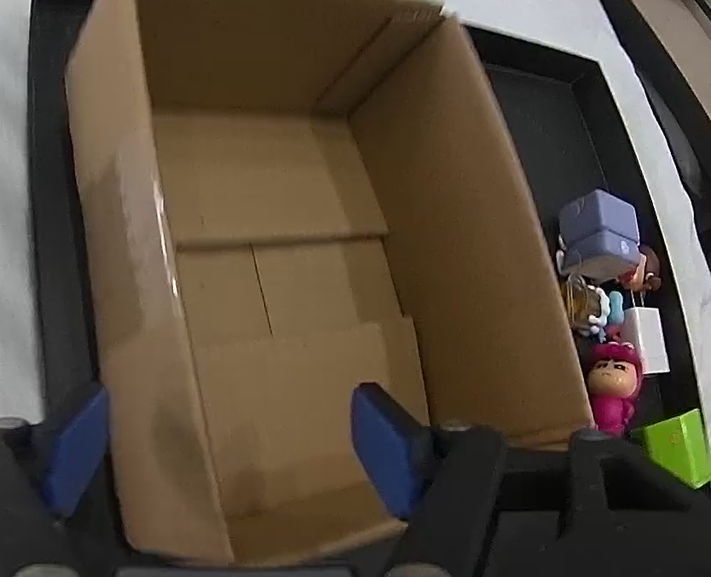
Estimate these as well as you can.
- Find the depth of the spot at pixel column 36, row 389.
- Approximately 22.6 cm
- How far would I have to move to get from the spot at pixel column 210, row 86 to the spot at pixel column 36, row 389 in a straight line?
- Approximately 15.3 cm
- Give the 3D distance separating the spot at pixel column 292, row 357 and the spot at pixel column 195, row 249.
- Approximately 6.3 cm
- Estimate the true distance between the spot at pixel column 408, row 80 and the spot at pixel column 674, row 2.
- Approximately 82.8 cm
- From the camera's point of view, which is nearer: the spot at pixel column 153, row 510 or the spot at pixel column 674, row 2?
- The spot at pixel column 153, row 510
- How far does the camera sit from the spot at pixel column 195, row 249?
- Approximately 26.9 cm
